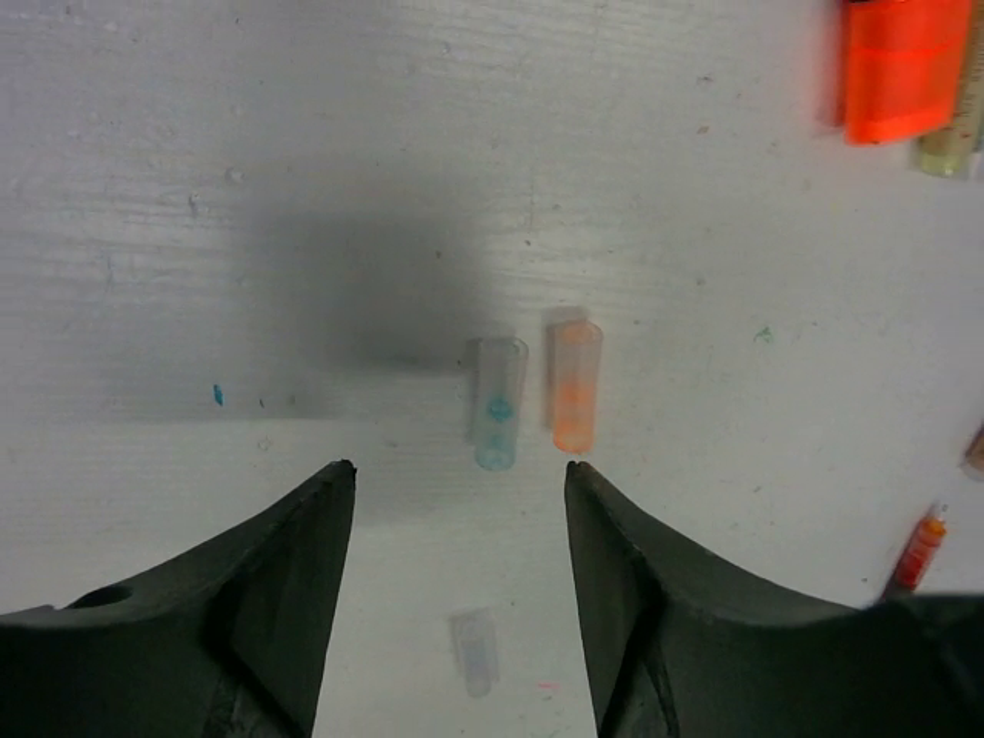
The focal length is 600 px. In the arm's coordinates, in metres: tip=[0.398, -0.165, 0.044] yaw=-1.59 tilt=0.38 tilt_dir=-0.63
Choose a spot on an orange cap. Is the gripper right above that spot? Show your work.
Orange cap: at (907, 45)
Going straight down, the gripper lands at: (449, 409)
Gap right in the image ~ 0.102 m
Gap up in the image ~ 0.093 m
Image right, in the arm's axes = (cos(yaw), sin(yaw)) = (cos(-1.59), sin(-1.59)) = (-0.019, -1.000)
Image up, in the arm's axes = (-sin(yaw), cos(yaw)) = (1.000, -0.019)
Move = gap right * image right + gap up * image up = 0.102 * (-0.019, -1.000) + 0.093 * (1.000, -0.019) = (0.091, -0.104) m
Goal = tip + move = (0.398, -0.165) + (0.091, -0.104) = (0.489, -0.269) m
Distance to move = sqrt(0.091**2 + (-0.104)**2) = 0.138 m
Lined up (within 0.02 m)? 0.138 >= 0.02, so no
